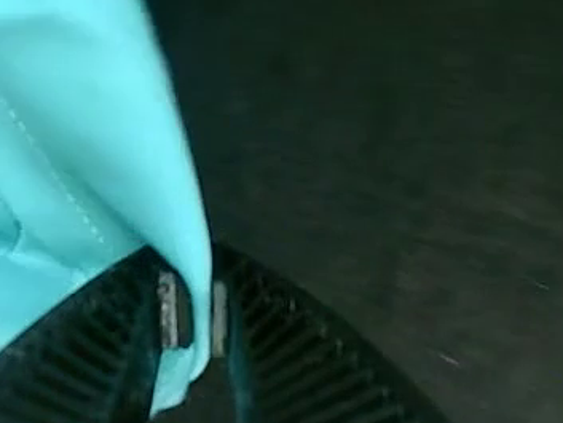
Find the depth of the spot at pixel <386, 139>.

6.5 inches

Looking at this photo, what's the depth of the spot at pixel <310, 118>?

6.4 inches

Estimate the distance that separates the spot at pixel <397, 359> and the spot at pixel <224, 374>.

1.8 inches

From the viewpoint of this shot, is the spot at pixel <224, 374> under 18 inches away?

Yes

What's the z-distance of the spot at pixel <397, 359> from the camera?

7.4 inches

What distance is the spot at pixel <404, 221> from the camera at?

6.8 inches

